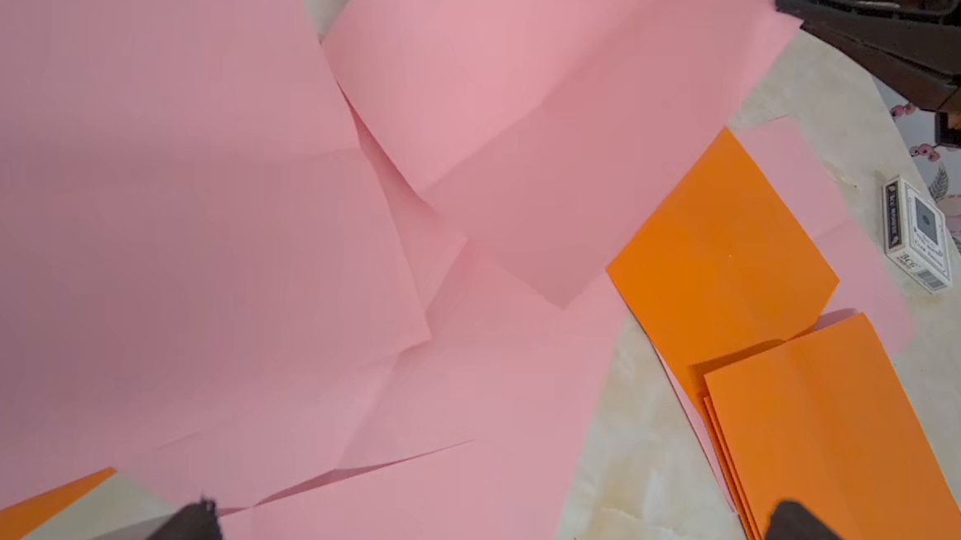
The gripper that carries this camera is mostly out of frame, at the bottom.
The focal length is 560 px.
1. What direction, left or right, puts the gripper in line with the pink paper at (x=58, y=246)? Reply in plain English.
Left, as far as I can tell.
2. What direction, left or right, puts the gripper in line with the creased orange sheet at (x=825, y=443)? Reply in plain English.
Right, as far as I can tell.
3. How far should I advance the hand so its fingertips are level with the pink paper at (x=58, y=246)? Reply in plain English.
5.0 inches or so.
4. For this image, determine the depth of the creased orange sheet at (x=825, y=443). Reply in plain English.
That's 14.4 inches.
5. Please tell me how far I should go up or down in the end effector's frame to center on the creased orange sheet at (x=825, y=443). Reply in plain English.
Move 7.8 inches down.
